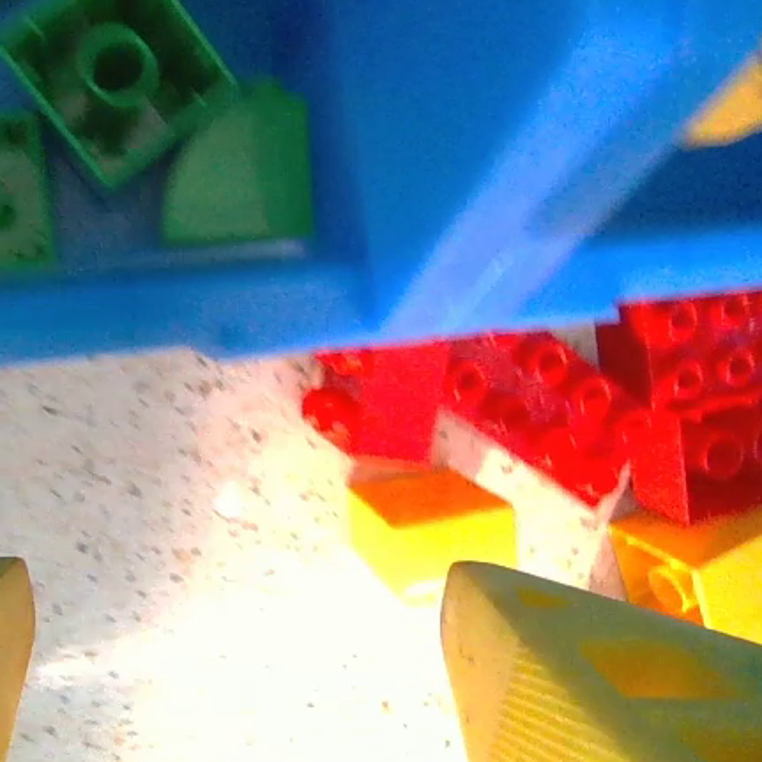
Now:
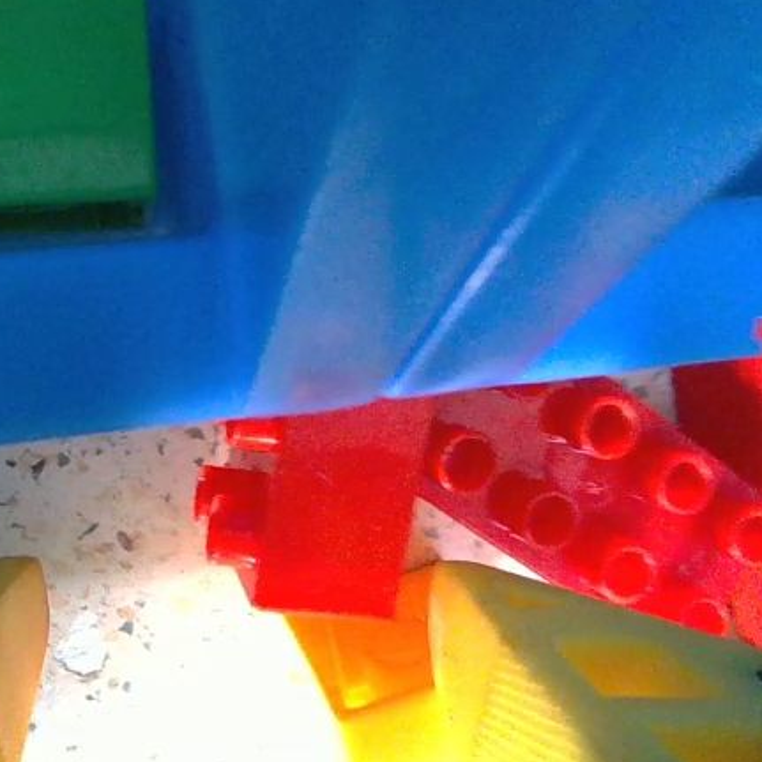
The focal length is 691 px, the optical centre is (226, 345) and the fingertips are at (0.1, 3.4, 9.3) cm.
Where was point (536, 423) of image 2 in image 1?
[508, 360]
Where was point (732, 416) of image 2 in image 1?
[630, 357]
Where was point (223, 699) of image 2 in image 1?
[312, 535]
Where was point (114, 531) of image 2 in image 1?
[249, 430]
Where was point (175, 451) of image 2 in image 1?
[286, 379]
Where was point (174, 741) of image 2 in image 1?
[282, 562]
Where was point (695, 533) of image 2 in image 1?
[601, 428]
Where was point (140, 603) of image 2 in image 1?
[264, 475]
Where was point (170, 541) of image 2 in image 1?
[284, 435]
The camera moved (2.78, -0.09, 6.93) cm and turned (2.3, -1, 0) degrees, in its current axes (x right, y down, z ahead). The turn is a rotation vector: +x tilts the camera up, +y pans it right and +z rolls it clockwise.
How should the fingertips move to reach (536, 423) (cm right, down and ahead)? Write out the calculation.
In image 1: (508, 360)
Lens distortion: small
Corrected for the turn = (508, 360) rotated by (-2.3, 1, 0) degrees = (523, 388)
Parallax in y = 388 - 423 = -35 px
Pixels from centre = 388 - 345 = 43 px
Depth = (focal length * move down - pixels from centre * move ahead) / parallax = (691 * (-0.09) - 43 * 6.93) / (-35) = (-62.19 - 297.99) / (-35) = -360.18 / (-35) = 10.3 cm
Right of the camera = (x - centre x) * depth / focal length = (536 - 226) * 10.3 / 691 = 4.6 cm
Down from the camera = (y - centre y) * depth / focal length = (423 - 345) * 10.3 / 691 = 1.2 cm
From the fingertips = (right, down, depth) - fingertips = (4.6, 1.2, 10.3) - (0.1, 3.4, 9.3) = (4.5, -2.2, 1.0) cm
Is that point where the fingertips would close? no
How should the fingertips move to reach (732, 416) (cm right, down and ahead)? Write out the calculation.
In image 1: (630, 357)
Lens distortion: small
Corrected for the turn = (630, 357) rotated by (-2.3, 1, 0) degrees = (647, 385)
Parallax in x = 647 - 732 = -85 px
Pixels from centre = 647 - 226 = 421 px
Depth = (focal length * move right - pixels from centre * move ahead) / parallax = (691 * 2.78 - 421 * 6.93) / (-85) = (1920.98 - 2917.53) / (-85) = -996.55 / (-85) = 11.7 cm
Right of the camera ≈ 8.7 cm
Down from the camera ≈ 1.2 cm
From the fingertips = (right, down, depth) - fingertips = (8.7, 1.2, 11.7) - (0.1, 3.4, 9.3) = (8.6, -2.2, 2.4) cm
Is that point where the fingertips would close? no
